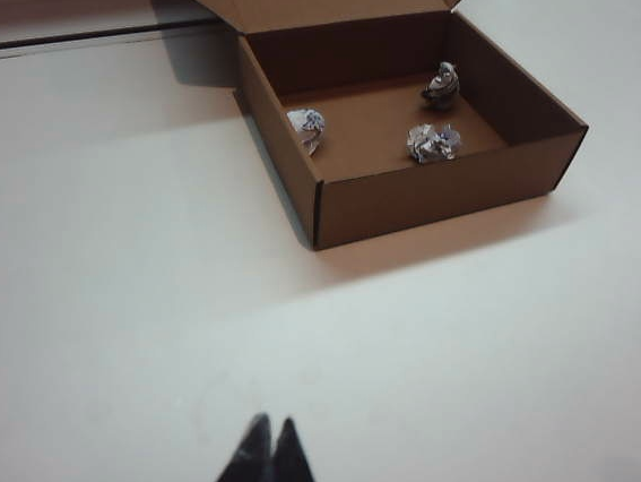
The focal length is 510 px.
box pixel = 427,201
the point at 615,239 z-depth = 15 in
